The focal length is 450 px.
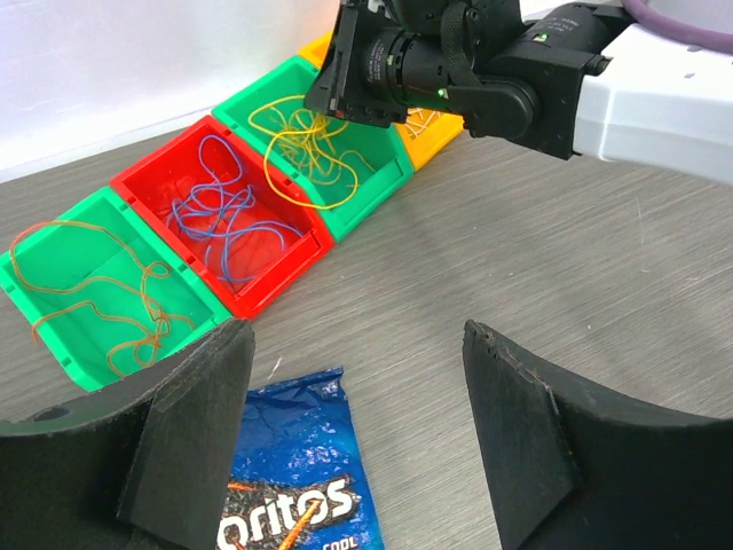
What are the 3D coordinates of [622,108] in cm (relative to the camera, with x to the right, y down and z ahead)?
(12.4, -8.2, 21.7)

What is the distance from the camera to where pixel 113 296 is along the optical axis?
1.465 feet

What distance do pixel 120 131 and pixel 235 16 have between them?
20.1 cm

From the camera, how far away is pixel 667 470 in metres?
0.051

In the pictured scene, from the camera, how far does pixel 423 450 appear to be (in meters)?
0.391

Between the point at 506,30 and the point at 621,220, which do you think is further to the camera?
the point at 621,220

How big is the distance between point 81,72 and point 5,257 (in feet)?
0.747

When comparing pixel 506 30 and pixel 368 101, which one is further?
pixel 368 101

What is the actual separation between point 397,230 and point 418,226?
0.077 feet

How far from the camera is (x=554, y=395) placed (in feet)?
0.274

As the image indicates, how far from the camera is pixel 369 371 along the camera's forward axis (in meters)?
0.420

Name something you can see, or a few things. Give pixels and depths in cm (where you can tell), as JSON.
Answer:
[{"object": "red bin", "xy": [281, 284], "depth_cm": 42.1}, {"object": "green bin", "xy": [189, 296]}]

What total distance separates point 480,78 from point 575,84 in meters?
0.053

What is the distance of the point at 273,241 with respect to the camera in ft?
1.552

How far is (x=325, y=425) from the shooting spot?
0.376 m

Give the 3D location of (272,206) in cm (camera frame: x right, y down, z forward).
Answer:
(-10.1, -7.5, 47.7)

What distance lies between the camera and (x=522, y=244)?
18.86 inches
